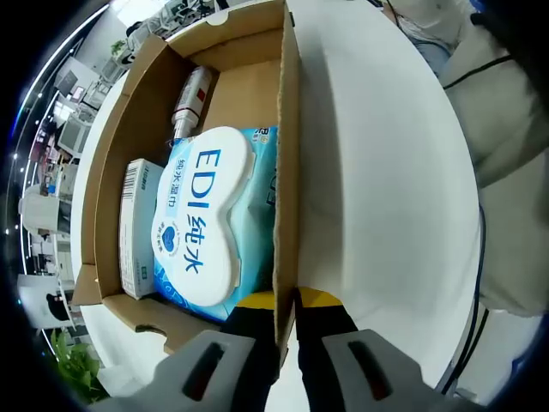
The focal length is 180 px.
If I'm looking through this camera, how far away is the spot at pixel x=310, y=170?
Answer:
Roughly 14.6 cm from the viewpoint.
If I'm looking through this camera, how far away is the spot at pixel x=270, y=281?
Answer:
Roughly 10.8 cm from the viewpoint.
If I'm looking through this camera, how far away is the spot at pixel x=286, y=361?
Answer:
Roughly 12.7 cm from the viewpoint.
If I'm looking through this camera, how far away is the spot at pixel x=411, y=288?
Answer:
Roughly 11.4 cm from the viewpoint.
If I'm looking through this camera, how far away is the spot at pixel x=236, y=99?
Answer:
Roughly 17.4 cm from the viewpoint.
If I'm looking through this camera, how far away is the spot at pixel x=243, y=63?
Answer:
Roughly 17.6 cm from the viewpoint.
